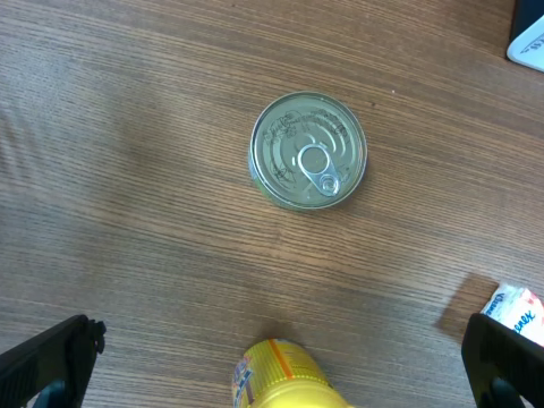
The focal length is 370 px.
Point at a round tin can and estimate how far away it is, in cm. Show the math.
Location: (308, 151)
Edges: (249, 150), (366, 150)
Apparent size = 366 - 249 = 117 px
Actual size ≈ 7.5 cm
Depth = focal length * actual size / apparent size = 370 * 7.5 / 117 = 23.7 cm
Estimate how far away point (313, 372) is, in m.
0.196
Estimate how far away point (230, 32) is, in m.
0.264
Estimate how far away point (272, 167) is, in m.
0.230
